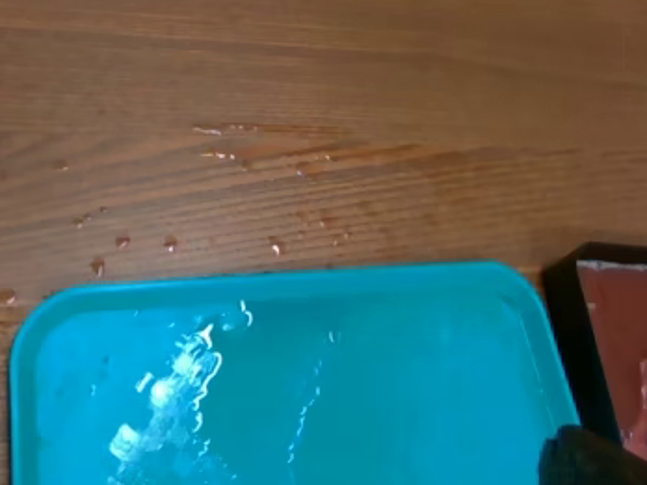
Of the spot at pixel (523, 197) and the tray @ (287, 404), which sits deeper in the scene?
the spot at pixel (523, 197)
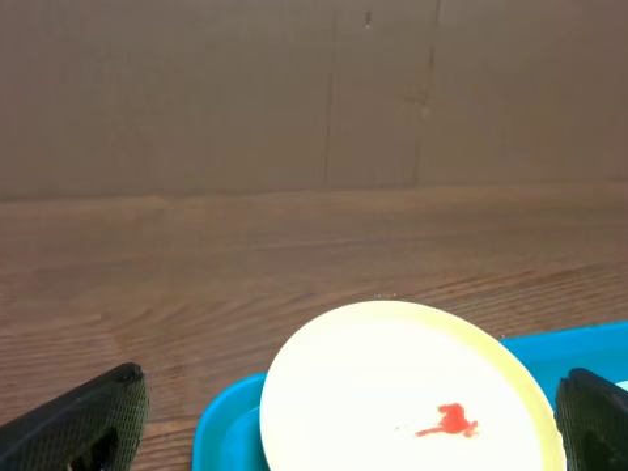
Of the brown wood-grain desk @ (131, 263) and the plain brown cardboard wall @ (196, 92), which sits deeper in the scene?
the plain brown cardboard wall
